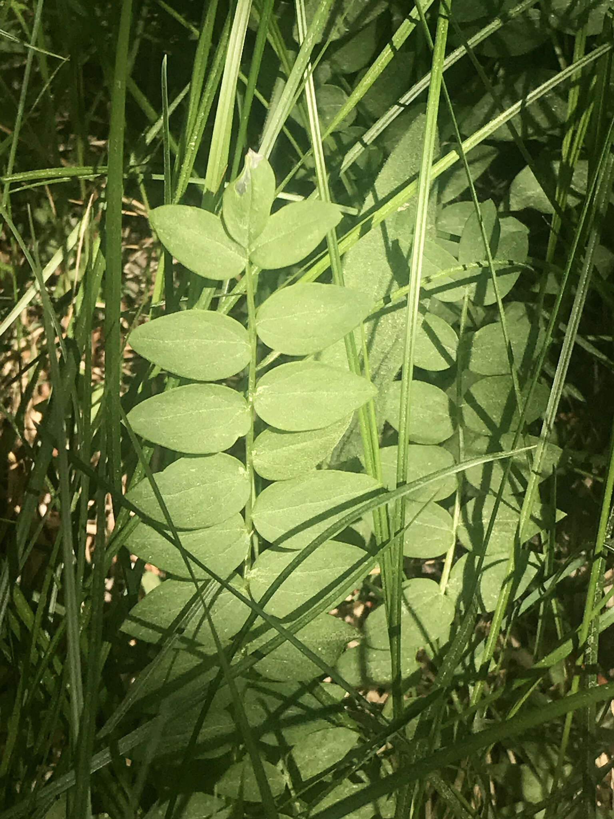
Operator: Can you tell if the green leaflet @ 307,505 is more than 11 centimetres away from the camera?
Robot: yes
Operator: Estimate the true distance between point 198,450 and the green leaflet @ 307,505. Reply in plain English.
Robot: Looks like 2.9 centimetres.
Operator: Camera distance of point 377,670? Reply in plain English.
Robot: Looks like 18.7 centimetres.
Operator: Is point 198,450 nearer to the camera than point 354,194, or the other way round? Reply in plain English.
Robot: Point 198,450 is closest.
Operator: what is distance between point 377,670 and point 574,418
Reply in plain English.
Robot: roughly 9.5 centimetres
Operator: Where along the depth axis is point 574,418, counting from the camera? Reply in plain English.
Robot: The camera is 21.2 centimetres from point 574,418.
